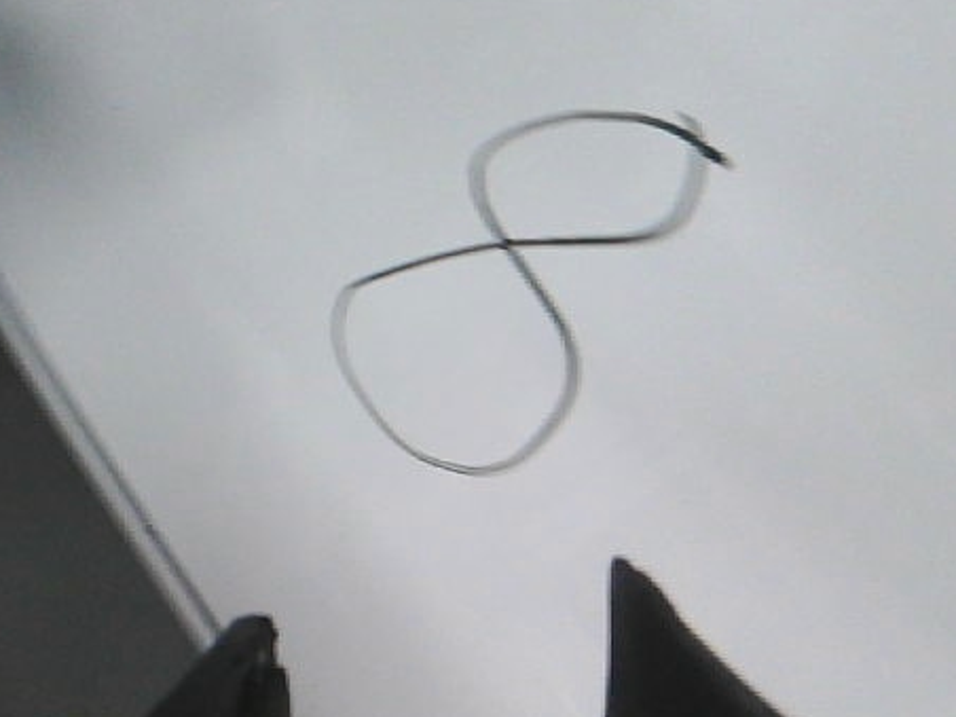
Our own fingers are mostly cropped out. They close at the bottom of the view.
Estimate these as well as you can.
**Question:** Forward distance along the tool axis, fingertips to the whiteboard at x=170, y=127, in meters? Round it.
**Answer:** Around 0.39 meters to go.

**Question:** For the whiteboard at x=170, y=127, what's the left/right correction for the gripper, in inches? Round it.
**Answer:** For the whiteboard at x=170, y=127: 5 inches left.

